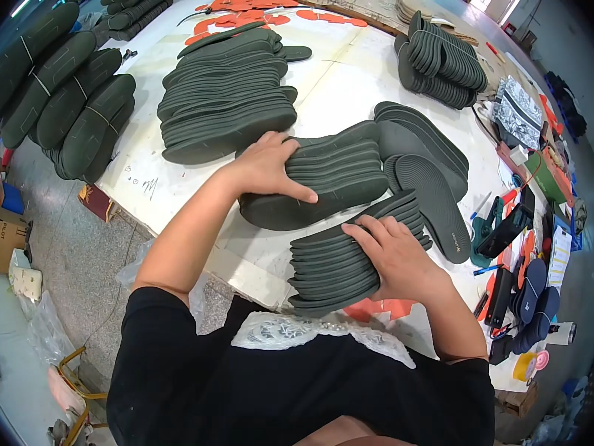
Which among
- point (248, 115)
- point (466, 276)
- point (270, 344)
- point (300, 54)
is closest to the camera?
point (270, 344)

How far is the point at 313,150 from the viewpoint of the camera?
0.37 meters

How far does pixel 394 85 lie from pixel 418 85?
0.07m

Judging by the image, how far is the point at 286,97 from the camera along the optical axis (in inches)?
16.52

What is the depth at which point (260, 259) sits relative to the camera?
401mm

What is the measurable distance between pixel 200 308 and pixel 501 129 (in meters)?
1.46

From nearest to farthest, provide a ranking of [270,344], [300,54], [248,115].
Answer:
1. [270,344]
2. [248,115]
3. [300,54]

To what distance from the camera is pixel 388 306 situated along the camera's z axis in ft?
1.29

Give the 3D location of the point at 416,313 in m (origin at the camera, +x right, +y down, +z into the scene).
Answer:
(0.246, 0.185, 0.394)

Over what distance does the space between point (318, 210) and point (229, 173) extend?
0.528 ft

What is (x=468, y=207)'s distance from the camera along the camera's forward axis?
0.45 metres

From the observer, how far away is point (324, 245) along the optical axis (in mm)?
324

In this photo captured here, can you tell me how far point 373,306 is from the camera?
15.38 inches

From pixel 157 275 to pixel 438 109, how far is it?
764 millimetres

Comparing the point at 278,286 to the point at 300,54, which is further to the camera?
the point at 300,54

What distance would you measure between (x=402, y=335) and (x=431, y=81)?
63.6cm

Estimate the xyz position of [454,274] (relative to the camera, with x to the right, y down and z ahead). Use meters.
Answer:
(0.362, 0.117, 0.423)

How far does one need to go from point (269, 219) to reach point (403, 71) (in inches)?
22.35

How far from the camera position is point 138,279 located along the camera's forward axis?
0.812 ft

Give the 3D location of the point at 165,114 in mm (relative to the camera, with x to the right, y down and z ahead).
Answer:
(-259, -216, 362)

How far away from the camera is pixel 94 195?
1049mm

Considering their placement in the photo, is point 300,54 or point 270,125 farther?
point 300,54

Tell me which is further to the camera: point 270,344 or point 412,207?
point 412,207
